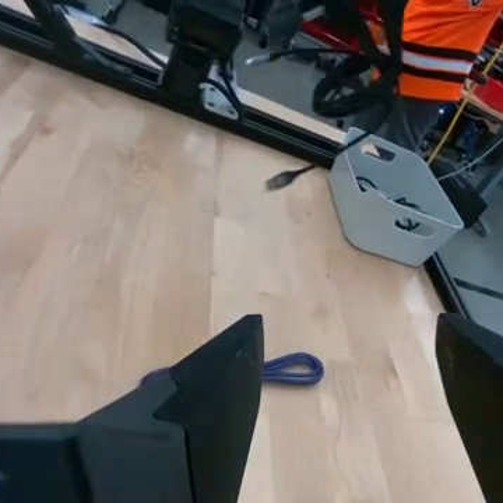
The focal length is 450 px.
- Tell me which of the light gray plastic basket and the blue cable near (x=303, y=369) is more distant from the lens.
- The light gray plastic basket
